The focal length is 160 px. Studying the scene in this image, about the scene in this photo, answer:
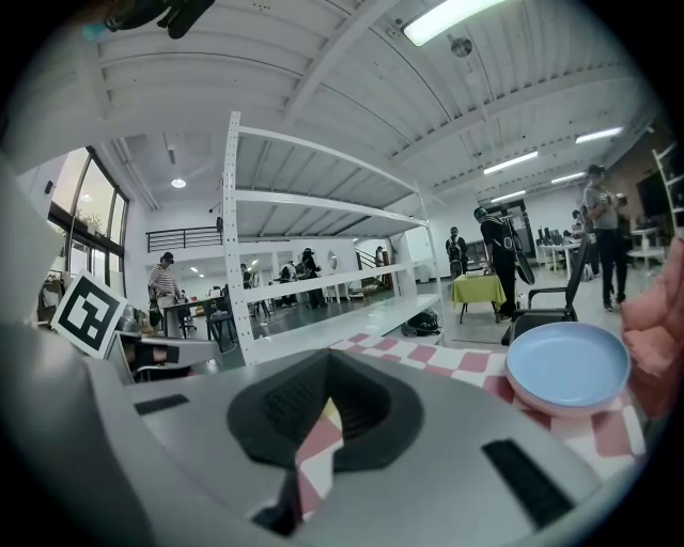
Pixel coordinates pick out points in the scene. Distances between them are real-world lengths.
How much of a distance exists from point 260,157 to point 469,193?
5.281 metres

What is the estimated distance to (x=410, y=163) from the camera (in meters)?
2.607

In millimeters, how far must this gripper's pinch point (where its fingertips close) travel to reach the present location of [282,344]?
961

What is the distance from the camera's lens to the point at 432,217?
440.0cm

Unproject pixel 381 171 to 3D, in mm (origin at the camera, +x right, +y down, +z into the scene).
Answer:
(422, -901, 1265)

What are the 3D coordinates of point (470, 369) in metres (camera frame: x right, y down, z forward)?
(0.309, 0.217, 0.265)

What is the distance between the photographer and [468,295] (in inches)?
72.70

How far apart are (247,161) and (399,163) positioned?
8.349ft

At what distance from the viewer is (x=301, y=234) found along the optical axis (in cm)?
137.1

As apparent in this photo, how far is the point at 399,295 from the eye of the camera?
210.3 cm

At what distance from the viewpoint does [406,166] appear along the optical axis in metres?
2.677

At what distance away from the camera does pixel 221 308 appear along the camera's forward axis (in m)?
2.397

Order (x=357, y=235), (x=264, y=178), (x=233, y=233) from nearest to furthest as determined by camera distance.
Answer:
(x=233, y=233) → (x=264, y=178) → (x=357, y=235)

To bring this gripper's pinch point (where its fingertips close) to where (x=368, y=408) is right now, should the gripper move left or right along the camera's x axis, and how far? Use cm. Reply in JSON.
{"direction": "right", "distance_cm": 2.5}

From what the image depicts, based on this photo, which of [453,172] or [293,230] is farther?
[453,172]

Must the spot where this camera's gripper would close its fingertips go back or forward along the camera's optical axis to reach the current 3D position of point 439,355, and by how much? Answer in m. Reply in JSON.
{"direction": "forward", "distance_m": 0.255}

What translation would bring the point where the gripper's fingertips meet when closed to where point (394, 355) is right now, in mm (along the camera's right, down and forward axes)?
(190, 193, 326)

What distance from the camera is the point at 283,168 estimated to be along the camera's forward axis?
3.349 feet

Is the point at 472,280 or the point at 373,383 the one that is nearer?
the point at 373,383

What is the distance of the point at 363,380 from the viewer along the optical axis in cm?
7.2

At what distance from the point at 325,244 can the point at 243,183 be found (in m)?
3.522

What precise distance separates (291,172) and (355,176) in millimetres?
561

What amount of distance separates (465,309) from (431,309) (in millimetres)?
1361

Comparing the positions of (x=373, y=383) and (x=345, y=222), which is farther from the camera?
(x=345, y=222)

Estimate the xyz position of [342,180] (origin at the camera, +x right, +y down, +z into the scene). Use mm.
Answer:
(80, -826, 1318)

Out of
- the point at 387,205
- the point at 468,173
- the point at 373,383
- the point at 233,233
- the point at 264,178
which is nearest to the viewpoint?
the point at 373,383

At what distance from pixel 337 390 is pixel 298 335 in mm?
1062
